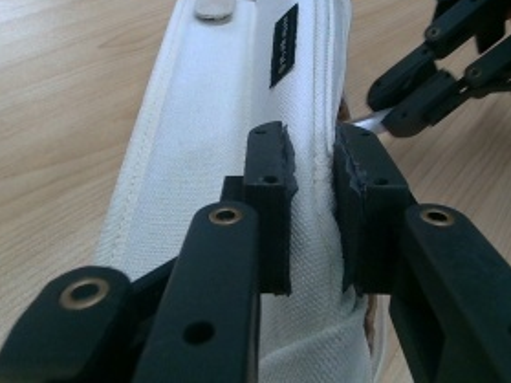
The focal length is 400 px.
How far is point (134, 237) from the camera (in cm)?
17.2
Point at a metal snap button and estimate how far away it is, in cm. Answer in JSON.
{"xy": [213, 4], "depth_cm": 25.4}
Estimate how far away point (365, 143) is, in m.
0.102
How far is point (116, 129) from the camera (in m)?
0.211
